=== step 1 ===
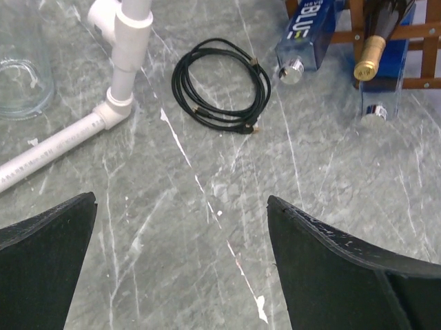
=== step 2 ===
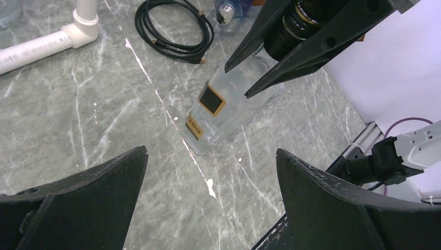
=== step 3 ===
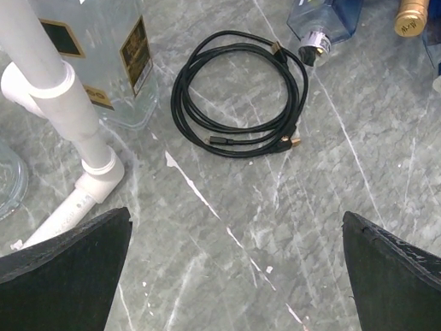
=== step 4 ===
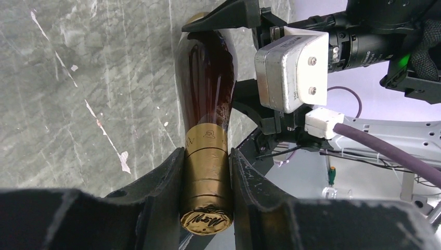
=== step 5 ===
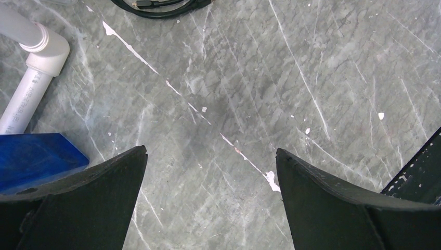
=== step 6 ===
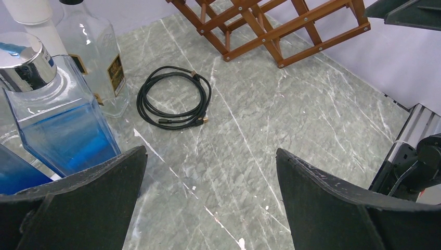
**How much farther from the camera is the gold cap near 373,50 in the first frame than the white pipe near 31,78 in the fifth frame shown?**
15 cm

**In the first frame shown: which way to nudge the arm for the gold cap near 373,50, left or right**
right

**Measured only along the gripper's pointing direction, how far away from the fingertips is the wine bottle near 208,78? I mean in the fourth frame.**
around 6 cm

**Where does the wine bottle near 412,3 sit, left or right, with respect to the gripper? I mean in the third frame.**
right

